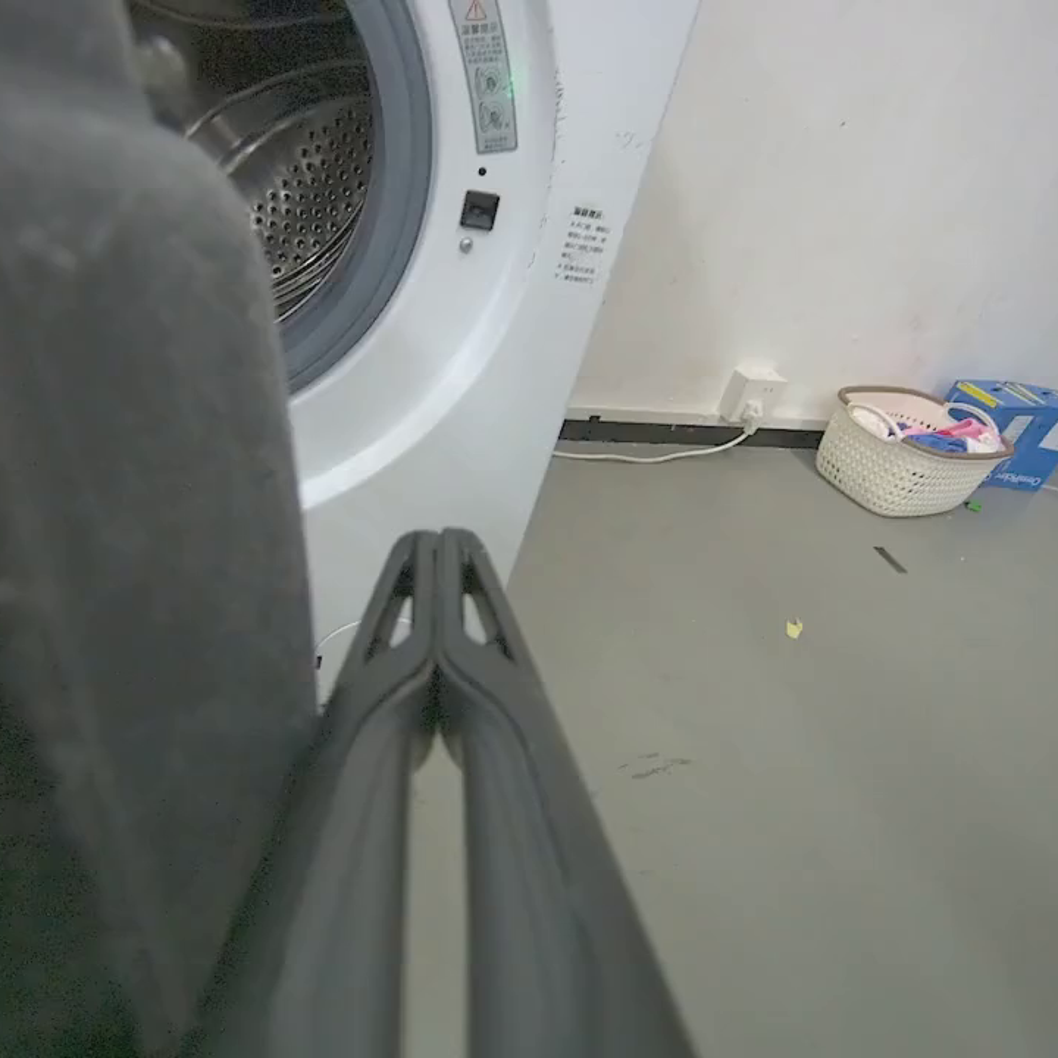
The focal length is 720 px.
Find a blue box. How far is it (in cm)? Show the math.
Location: (1039, 416)
Endpoints: (1006, 487), (1023, 384)
Apparent size = sqrt((1023 - 1006)^2 + (487 - 384)^2) = 104 px
Real size: about 20.8 cm
Depth = focal length * real size / apparent size = 720 * 20.8 / 104 = 144.0 cm
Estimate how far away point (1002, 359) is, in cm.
138.2
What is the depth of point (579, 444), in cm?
125.2
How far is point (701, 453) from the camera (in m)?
1.316
